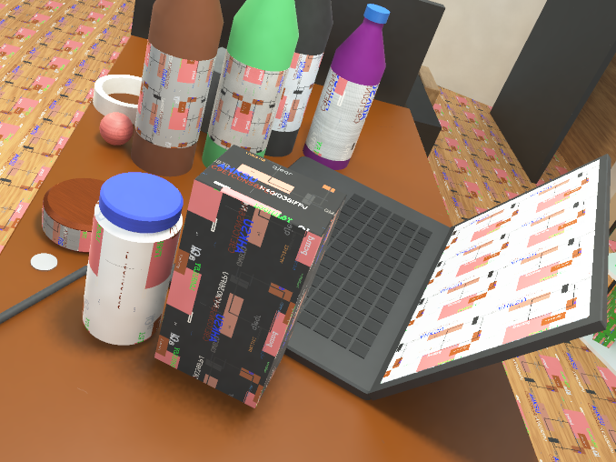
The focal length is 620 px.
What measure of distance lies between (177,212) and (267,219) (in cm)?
8.5

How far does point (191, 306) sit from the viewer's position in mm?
479

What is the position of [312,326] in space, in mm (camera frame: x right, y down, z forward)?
(5, 91, 591)

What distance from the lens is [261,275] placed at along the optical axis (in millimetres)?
441

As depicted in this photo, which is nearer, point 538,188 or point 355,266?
point 355,266

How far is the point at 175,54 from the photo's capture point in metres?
0.647

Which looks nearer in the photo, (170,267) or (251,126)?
(170,267)

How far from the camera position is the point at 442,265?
2.325ft

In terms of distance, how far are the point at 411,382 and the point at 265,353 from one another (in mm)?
130

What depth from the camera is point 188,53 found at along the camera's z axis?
648 mm

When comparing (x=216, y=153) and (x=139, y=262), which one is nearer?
(x=139, y=262)

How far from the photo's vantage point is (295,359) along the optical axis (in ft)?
1.852

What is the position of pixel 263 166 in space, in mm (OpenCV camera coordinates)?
(-33, -47, 456)

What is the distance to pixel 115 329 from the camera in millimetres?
504

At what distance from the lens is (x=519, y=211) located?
2.323ft

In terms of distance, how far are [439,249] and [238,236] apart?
0.393 metres

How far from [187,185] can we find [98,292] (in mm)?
270
